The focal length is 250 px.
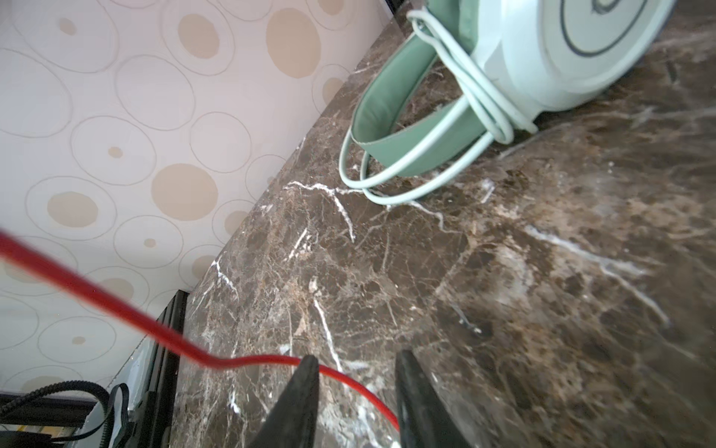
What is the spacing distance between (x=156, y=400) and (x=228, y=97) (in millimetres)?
456

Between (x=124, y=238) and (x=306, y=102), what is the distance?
418mm

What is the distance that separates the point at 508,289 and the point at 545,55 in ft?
0.350

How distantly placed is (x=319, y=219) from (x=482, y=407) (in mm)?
221

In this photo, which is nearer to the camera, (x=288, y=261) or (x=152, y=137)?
(x=288, y=261)

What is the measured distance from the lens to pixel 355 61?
1.781ft

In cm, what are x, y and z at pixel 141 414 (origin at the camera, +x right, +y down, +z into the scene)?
(-28.1, 23.6, 32.5)

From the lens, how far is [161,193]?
1.510 ft

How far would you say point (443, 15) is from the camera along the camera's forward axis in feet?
0.623

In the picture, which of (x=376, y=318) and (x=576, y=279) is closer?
(x=576, y=279)

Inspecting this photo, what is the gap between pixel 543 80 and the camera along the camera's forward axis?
12.3 cm

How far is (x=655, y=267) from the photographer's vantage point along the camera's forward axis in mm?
100

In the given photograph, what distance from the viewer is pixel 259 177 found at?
531 millimetres

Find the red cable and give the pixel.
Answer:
[97,299]

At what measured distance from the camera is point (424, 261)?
0.171 meters

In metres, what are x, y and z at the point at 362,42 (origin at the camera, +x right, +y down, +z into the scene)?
(0.011, -0.356, 0.535)

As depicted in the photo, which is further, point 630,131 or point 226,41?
point 226,41

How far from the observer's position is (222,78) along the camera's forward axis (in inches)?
17.56
